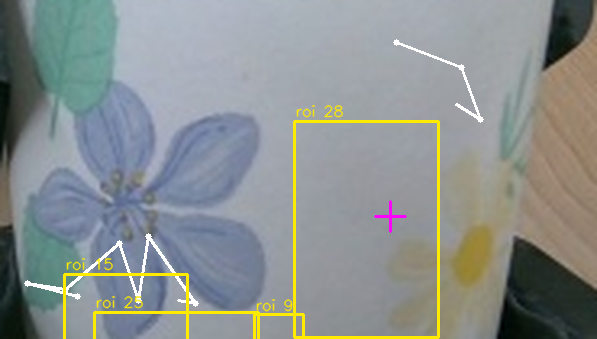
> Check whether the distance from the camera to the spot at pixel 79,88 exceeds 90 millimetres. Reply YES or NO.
NO
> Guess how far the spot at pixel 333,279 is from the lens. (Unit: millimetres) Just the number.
63
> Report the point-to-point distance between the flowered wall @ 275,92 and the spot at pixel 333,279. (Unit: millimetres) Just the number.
18
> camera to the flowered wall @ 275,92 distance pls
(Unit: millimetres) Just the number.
58
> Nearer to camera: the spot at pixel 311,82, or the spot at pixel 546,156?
spot at pixel 311,82
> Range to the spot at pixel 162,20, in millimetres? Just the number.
57
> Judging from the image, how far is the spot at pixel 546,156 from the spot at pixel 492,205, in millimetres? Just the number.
204
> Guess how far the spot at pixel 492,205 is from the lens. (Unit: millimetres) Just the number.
70
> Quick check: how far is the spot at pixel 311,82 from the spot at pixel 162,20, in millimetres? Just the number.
13
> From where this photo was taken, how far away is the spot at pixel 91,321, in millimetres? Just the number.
66
